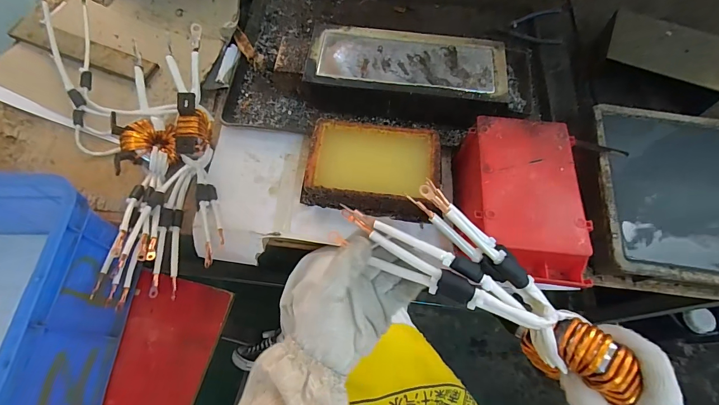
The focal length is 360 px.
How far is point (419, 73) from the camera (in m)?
0.601
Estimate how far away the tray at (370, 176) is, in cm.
57.4
